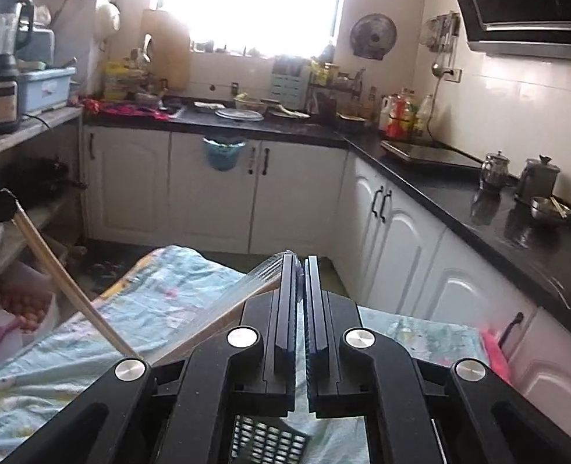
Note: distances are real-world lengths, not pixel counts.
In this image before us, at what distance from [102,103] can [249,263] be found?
1.055 metres

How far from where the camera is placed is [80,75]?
4.935 ft

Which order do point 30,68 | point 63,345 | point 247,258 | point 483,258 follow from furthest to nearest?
point 247,258, point 30,68, point 483,258, point 63,345

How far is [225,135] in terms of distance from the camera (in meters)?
1.510

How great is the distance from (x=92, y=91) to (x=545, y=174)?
2134 mm

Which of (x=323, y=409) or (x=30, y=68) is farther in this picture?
(x=30, y=68)

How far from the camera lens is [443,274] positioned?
915 millimetres

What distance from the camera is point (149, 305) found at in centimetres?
65.7

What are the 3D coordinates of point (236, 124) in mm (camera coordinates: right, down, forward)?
(-223, -481, 1552)

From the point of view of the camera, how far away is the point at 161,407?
0.069m

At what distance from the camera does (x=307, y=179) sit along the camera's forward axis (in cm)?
166.9

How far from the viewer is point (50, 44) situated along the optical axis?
1.167 m

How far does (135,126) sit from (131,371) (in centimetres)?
158.5

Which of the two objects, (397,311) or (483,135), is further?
(483,135)

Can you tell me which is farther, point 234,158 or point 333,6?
point 333,6

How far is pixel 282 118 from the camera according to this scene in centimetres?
182.1

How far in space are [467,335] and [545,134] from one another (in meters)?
0.921

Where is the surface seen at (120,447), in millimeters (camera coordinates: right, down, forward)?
(-29, 39, 50)

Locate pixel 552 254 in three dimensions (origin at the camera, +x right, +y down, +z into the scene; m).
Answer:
(0.626, 0.079, 0.676)

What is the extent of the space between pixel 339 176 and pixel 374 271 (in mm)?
537

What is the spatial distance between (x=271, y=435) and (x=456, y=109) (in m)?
1.784

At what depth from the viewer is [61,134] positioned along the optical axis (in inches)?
54.11

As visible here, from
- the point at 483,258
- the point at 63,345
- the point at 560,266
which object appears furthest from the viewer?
the point at 483,258
